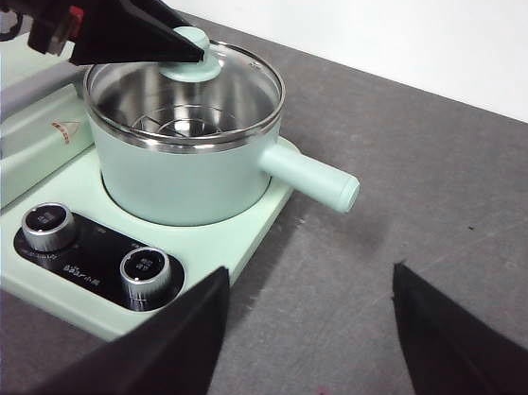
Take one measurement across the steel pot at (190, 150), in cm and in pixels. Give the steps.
Real size: about 15.5 cm
Opposite edges: (212, 43), (228, 218)
Size in pixels = sqrt((228 - 212)^2 + (218 - 43)^2) = 176 px
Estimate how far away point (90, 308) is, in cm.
29.0
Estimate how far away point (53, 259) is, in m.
0.310
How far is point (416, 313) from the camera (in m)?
0.098
